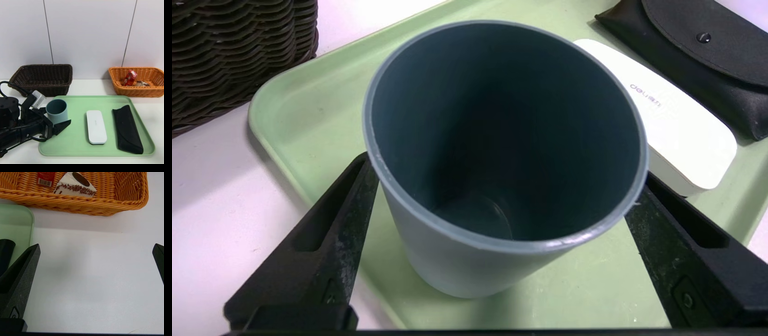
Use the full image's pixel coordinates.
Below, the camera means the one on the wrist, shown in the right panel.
Query: Roughly how far is the point at 677,277 from the white oblong case at pixel 679,130 in the actual scene?
(A) 9.0cm (B) 13.4cm (C) 19.9cm (D) 6.1cm
Result: B
Query: Estimate how far from the lens the dark brown basket at pixel 228,50 is.
(A) 15.5cm (B) 3.3cm (C) 7.1cm
Result: A
Query: Tell me which of the white oblong case at pixel 679,130 and the teal-blue cup at pixel 498,139 is more distant from the lens.
(A) the teal-blue cup (B) the white oblong case
Result: B
Query: How much distance separates the camera from the point at 645,73?
(A) 20.3cm (B) 14.1cm
Result: A
